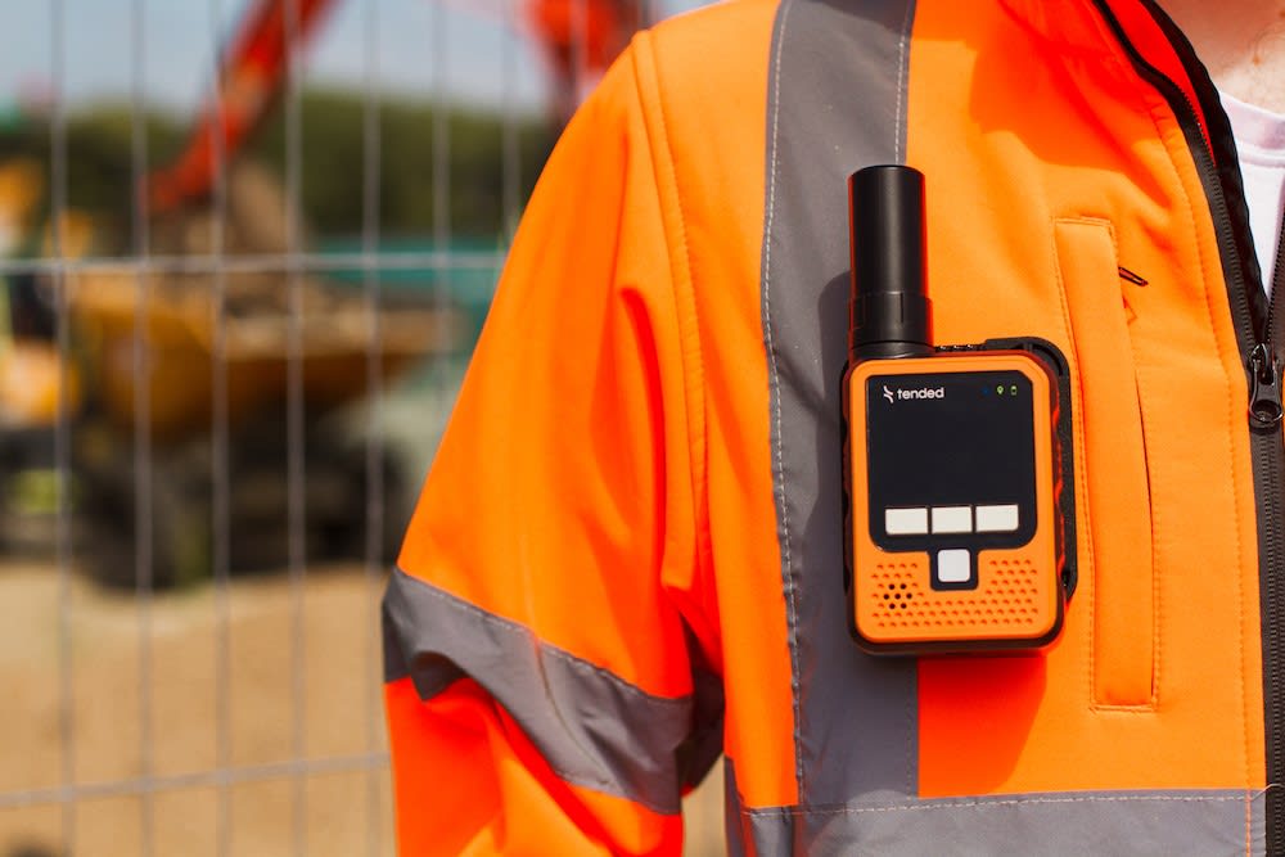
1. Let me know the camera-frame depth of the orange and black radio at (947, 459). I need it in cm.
75.9 centimetres
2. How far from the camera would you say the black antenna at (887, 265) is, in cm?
74.9 centimetres
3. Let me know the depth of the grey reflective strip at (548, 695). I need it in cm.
80.9 centimetres
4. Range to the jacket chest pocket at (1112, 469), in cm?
75.3 centimetres
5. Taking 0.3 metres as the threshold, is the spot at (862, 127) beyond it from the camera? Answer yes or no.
Yes
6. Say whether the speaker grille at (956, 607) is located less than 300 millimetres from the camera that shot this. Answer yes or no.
No
